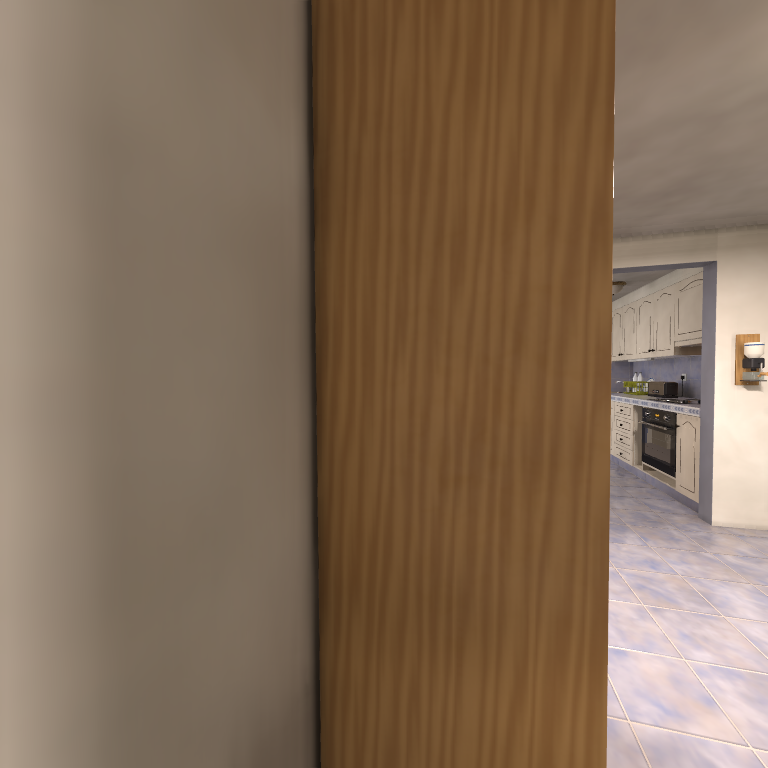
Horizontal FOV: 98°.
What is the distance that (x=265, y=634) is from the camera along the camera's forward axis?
1.036 feet

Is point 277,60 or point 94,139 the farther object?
point 277,60

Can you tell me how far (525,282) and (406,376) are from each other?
0.159 m

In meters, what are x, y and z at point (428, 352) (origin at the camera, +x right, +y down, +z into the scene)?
(0.050, -0.035, 0.373)

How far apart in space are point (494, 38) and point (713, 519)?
3.556 m

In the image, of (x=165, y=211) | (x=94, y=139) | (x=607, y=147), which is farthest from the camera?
(x=607, y=147)

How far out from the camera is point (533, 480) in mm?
349

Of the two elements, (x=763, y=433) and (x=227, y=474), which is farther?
(x=763, y=433)

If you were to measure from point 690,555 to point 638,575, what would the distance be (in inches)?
21.11

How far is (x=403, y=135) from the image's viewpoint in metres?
0.373

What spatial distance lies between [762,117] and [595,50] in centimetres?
195.0

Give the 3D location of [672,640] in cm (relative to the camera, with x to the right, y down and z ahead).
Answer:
(126.9, 112.8, 145.7)

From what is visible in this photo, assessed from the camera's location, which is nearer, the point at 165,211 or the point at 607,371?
the point at 165,211

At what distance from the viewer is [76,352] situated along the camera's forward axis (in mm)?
164

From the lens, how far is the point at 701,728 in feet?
3.596

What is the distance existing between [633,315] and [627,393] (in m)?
1.040

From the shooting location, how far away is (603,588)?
335mm

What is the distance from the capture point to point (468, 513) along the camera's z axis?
0.367 metres

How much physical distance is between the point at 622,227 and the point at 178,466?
3.189 m

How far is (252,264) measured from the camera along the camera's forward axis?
0.297 metres

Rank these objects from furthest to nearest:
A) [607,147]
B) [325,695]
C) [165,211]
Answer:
[325,695] → [607,147] → [165,211]

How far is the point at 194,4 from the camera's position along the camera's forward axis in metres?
0.234

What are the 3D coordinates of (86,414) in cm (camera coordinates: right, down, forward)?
(-15.1, 1.5, 16.8)
